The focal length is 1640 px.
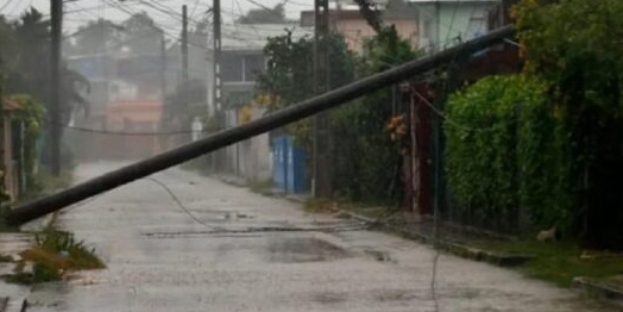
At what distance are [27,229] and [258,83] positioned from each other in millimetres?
25903

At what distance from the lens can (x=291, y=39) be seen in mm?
59442

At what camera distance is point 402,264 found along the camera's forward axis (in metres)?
25.1

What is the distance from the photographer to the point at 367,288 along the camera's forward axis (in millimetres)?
20590

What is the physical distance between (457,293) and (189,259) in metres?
8.07

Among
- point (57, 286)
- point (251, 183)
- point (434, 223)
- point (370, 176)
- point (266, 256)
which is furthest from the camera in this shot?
point (251, 183)

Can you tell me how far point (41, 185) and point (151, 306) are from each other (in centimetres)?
3875

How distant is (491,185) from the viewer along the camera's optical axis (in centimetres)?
2997

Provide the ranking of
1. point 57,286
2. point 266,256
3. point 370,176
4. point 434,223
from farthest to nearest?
point 370,176 → point 434,223 → point 266,256 → point 57,286

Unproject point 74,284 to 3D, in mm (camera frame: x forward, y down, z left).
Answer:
(22205, 1730, 3211)

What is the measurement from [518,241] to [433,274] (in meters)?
5.21

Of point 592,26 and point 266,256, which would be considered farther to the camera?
point 266,256

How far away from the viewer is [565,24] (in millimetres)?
23032

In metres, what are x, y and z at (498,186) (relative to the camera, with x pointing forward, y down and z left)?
(29.40, 0.54, -3.36)

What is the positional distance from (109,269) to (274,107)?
33097 mm

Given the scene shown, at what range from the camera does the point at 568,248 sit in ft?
82.4

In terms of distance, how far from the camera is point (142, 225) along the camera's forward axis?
3799 centimetres

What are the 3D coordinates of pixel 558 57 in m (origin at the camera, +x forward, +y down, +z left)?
(23.31, -1.40, -3.52)

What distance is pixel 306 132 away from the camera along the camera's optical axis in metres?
52.2

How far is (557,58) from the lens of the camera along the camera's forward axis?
23416 mm

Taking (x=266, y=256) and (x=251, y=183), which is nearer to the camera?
(x=266, y=256)

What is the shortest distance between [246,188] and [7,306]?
49551 mm
